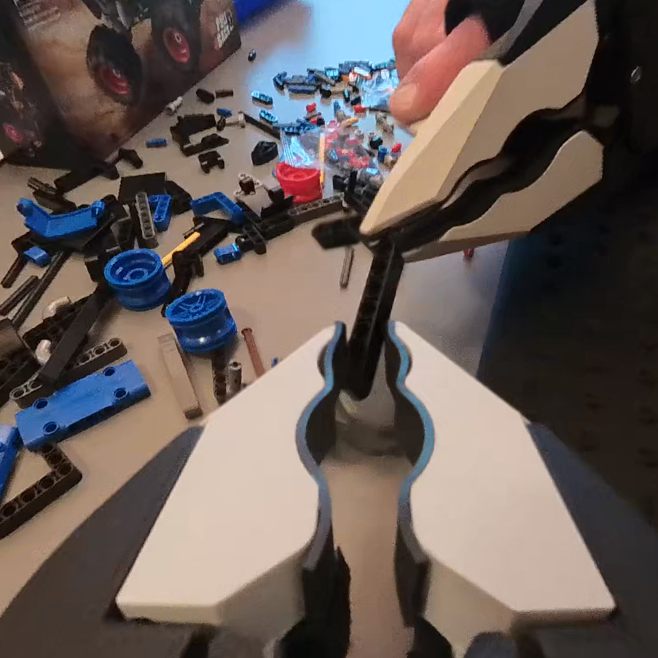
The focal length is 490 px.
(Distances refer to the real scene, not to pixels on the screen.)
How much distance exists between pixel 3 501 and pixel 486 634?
227mm

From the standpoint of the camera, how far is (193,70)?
0.495 metres

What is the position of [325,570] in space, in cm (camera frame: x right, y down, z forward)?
(0.0, 3.8, 7.3)

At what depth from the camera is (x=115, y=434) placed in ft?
0.769

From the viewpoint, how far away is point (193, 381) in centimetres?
25.3

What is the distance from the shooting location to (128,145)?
0.427 m

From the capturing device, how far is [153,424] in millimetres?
236

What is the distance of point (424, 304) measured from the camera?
0.918 ft

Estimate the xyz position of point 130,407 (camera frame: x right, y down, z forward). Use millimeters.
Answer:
(-95, 41, 244)

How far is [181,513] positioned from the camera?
0.248 ft

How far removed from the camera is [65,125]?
0.378 metres

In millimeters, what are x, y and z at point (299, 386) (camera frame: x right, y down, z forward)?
(-6, 13, 105)

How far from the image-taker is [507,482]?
0.077 m
